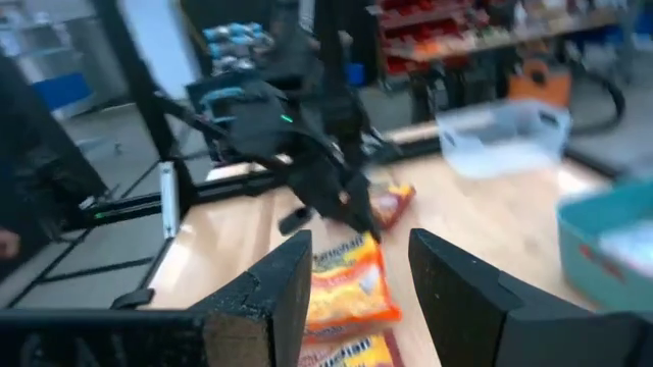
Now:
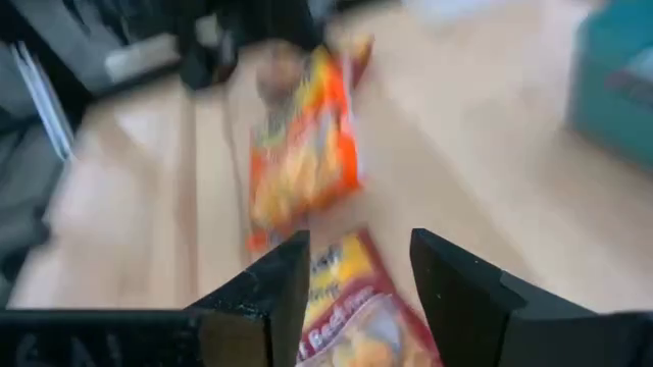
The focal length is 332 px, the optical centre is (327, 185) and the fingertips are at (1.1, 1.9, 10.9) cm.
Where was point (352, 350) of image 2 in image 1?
out of view
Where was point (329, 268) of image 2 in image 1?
[360, 352]
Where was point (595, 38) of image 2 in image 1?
[568, 217]
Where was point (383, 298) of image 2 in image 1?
out of view
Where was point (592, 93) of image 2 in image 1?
[574, 256]
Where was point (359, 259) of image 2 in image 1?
[383, 351]
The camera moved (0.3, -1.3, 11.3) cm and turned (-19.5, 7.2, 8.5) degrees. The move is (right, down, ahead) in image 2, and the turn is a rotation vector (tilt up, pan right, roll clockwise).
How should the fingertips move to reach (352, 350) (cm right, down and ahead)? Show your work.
Same point in image 1: out of view, so can't triangulate
Depth by eye ≈ 19.8 cm
Right of the camera = (x - centre x) × depth / focal length = (352 - 327) × 19.8 / 332 = 1.5 cm
Down from the camera = (y - centre y) × depth / focal length = (350 - 185) × 19.8 / 332 = 9.8 cm
Offset = (right, down, depth) - fingertips = (1.5, 9.8, 19.8) - (1.1, 1.9, 10.9) = (0.4, 7.9, 8.9) cm
Between the fingers? no
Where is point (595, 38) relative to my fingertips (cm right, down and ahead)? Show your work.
Same point in image 1: (568, 217)
Lens distortion: small
Without the rotation = (568, 217) rotated by (19.5, -7.2, -8.5) degrees = (511, 72)
Parallax in x = 511 - 595 = -84 px
Pixels from centre = 511 - 327 = 184 px
Depth = (focal length × move right - pixels from centre × move ahead) / parallax = (332 × 0.3 - 184 × 11.3) / (-84) = (99.6 - 2079.2) / (-84) = -1979.6 / (-84) = 23.6 cm
Right of the camera ≈ 19.3 cm
Down from the camera ≈ -10.6 cm
Offset = (right, down, depth) - fingertips = (19.3, -10.6, 23.6) - (1.1, 1.9, 10.9) = (18.2, -12.5, 12.7) cm
Between the fingers? no
